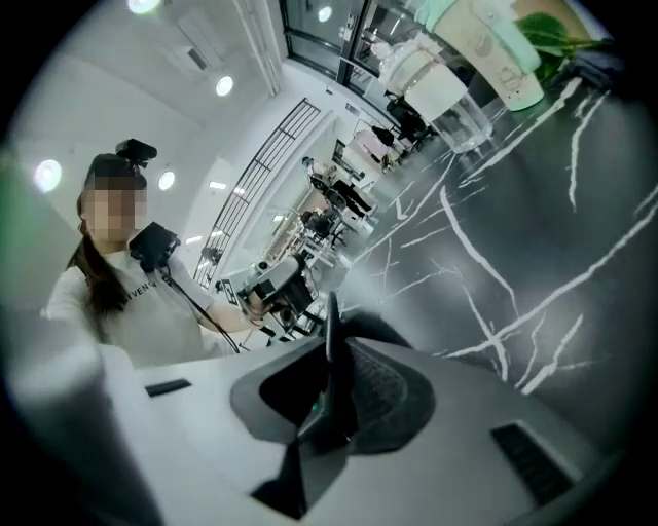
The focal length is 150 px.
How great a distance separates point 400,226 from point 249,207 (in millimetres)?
5339

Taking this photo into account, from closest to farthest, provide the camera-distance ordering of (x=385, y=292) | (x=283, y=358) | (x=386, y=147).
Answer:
(x=283, y=358)
(x=385, y=292)
(x=386, y=147)

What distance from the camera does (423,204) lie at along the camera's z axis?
198 millimetres

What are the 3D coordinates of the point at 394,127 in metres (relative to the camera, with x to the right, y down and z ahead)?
(1.459, -3.270, 2.930)

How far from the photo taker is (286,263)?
0.706ft

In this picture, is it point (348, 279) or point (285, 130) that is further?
point (285, 130)

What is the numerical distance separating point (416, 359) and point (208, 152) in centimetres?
529.1

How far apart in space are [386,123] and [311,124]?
7.357ft

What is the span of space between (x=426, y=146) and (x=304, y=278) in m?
3.713

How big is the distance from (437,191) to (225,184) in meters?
5.546

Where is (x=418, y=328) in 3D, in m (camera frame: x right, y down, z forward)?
(0.062, 0.048, 0.100)

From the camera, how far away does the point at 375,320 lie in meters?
0.147

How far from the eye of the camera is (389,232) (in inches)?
9.58

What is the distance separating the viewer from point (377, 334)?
5.18 inches

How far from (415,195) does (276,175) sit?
16.964 ft

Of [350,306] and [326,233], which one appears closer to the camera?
[350,306]

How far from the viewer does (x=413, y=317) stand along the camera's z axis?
0.361ft

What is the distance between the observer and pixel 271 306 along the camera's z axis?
0.268 meters

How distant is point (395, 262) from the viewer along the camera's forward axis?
0.179 metres

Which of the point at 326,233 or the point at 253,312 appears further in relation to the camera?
the point at 326,233

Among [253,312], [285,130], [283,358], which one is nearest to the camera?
[283,358]

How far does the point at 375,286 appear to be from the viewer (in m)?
0.185

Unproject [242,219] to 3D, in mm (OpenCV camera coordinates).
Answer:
(-2940, -1393, 4476)
